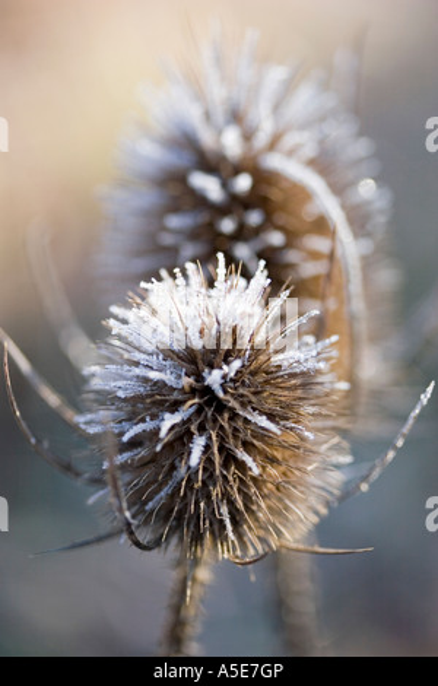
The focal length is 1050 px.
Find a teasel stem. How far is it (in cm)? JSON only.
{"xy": [186, 606], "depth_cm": 18.8}
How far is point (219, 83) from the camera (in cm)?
22.0
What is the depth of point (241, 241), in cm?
21.3
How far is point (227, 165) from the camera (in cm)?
21.6
